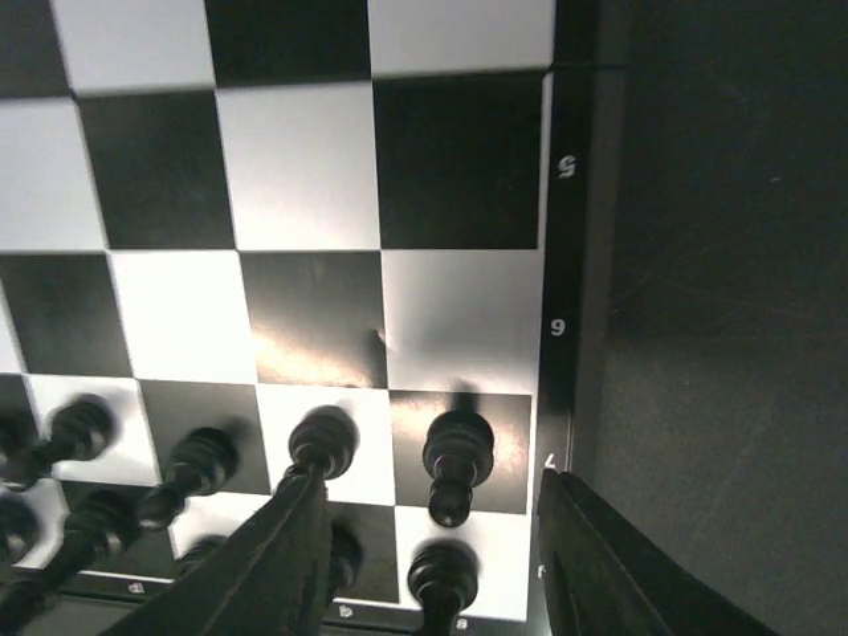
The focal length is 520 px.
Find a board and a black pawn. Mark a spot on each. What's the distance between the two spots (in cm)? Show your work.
Board: pixel (570, 265), depth ~ 10.2 cm
Black pawn: pixel (457, 457), depth ~ 11.0 cm
Gap across the image ~ 4.5 cm
Depth gap = 11.0 - 10.2 = 0.8 cm
Distance = sqrt(gap across the image**2 + depth gap**2) = sqrt(4.5**2 + 0.8**2) = 4.6 cm
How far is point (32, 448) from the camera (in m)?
0.118
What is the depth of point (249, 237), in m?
0.110
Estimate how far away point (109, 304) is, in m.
0.120
